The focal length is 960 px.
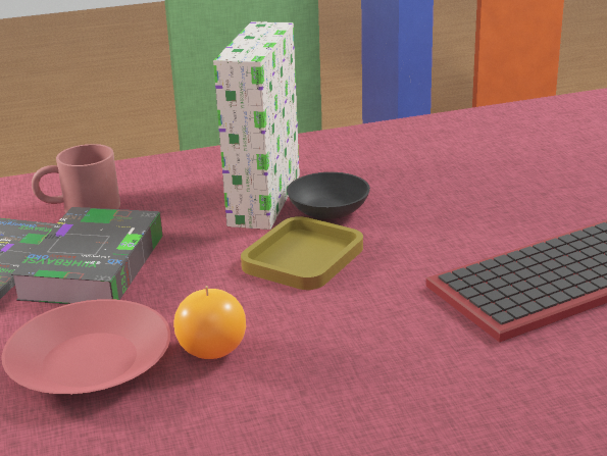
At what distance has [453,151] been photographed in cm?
141.8

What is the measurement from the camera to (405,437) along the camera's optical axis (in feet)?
2.804

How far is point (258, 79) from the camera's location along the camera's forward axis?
1.126m

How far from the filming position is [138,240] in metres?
1.132

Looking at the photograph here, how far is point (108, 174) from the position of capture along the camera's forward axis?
1254mm

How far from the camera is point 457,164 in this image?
1.375 meters

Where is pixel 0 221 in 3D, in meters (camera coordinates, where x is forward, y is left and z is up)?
(1.243, 0.391, 0.008)

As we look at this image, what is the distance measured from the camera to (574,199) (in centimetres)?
126.3

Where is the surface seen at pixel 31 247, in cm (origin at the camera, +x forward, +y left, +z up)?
(117.7, 33.3, -2.4)

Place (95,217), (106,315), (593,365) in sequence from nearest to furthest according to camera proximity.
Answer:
(593,365) → (106,315) → (95,217)

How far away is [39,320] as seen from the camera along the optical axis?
1.008 m

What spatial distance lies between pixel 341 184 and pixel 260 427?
0.486 m

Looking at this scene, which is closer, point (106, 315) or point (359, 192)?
point (106, 315)

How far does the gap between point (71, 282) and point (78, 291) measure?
0.041 feet

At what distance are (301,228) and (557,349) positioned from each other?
374mm

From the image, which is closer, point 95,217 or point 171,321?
point 171,321

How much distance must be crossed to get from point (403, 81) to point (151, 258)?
4.412 ft

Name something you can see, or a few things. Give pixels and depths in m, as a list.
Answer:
- plate (86, 346): 0.993 m
- bowl (329, 194): 1.285 m
- book (89, 256): 1.101 m
- mug (83, 179): 1.237 m
